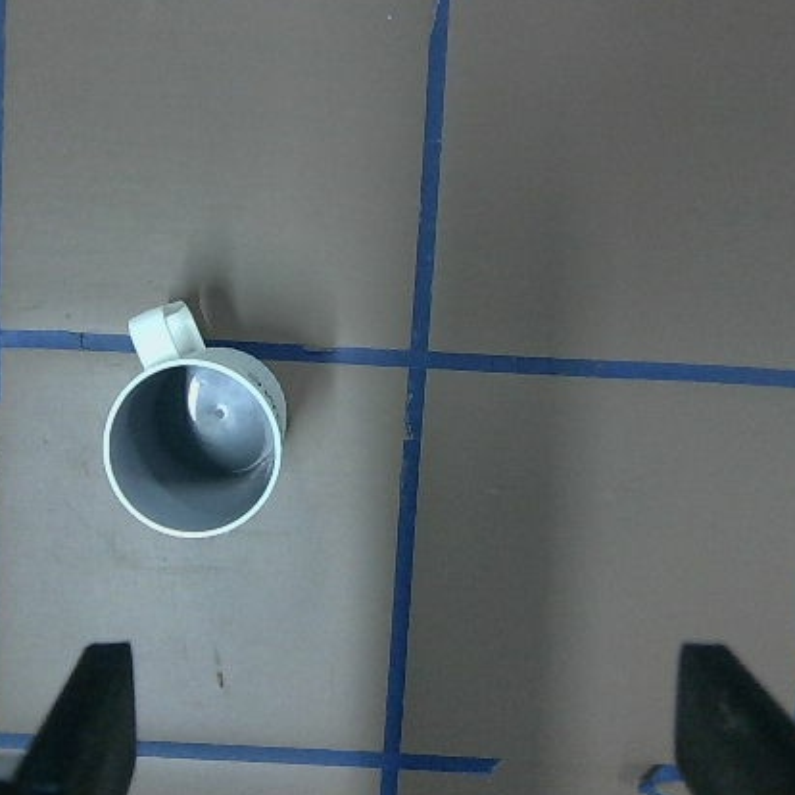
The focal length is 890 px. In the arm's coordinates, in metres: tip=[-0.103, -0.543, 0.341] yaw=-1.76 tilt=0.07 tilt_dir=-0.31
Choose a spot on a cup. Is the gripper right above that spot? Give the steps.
Cup: pixel (194, 433)
Where the gripper would land: (352, 416)
Gap right in the picture ≈ -0.090 m
Gap up in the picture ≈ -0.008 m
Picture right, in the arm's axes = (cos(yaw), sin(yaw)) = (cos(-1.76), sin(-1.76)) = (-0.188, -0.982)
Picture up, in the arm's axes = (-sin(yaw), cos(yaw)) = (0.982, -0.188)
Move = gap right × picture right + gap up × picture up = -0.090 × (-0.188, -0.982) + (-0.008) × (0.982, -0.188) = (0.009, 0.090) m
New position = tip + move = (-0.103, -0.543) + (0.009, 0.090) = (-0.094, -0.453) m
Length of the move = √(0.009² + 0.090²) = 0.090 m
Lined up (within 0.02 m)? 0.090 ≥ 0.02, so no
